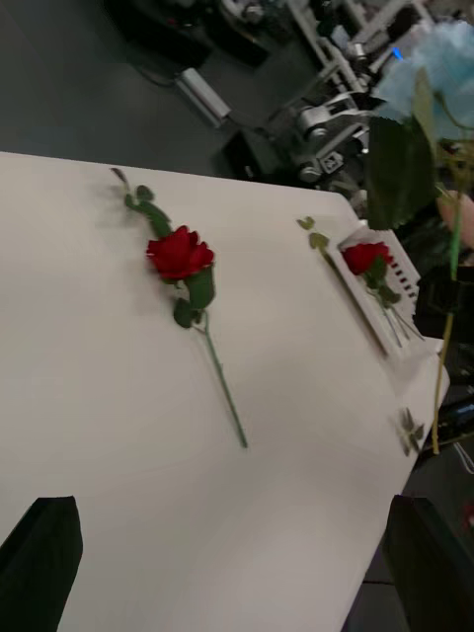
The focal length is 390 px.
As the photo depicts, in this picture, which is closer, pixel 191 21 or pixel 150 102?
pixel 150 102

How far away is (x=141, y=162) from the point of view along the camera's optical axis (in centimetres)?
194.1

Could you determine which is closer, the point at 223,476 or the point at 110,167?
the point at 223,476

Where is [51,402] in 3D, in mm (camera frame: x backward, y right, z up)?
(-378, -179, -85)

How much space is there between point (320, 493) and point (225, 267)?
0.395 metres

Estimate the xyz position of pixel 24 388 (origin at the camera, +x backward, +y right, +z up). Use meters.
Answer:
(-0.366, -0.200, -0.069)

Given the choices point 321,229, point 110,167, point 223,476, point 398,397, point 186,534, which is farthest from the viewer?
point 321,229

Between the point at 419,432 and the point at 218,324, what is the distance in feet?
1.998

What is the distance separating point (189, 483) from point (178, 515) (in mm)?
37

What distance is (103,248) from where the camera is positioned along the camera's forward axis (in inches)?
20.01

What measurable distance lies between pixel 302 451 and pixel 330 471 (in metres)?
0.069

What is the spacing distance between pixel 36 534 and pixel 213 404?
43.1 cm

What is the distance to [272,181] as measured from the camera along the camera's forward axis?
2.397 meters

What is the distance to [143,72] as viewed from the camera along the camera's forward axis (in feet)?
7.608

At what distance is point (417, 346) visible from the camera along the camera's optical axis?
1.037 m

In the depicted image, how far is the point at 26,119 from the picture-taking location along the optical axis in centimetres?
156.8

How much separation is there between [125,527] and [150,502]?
0.116ft

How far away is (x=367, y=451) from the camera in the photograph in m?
0.724

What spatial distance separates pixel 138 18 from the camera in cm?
227.3

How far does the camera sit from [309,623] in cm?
46.7

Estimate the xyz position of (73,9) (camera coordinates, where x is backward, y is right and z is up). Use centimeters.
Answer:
(-212.9, -89.6, 171.0)

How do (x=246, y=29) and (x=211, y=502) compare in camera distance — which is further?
(x=246, y=29)

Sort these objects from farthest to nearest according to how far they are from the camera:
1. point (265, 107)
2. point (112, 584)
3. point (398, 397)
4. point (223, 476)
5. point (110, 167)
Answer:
1. point (265, 107)
2. point (398, 397)
3. point (110, 167)
4. point (223, 476)
5. point (112, 584)
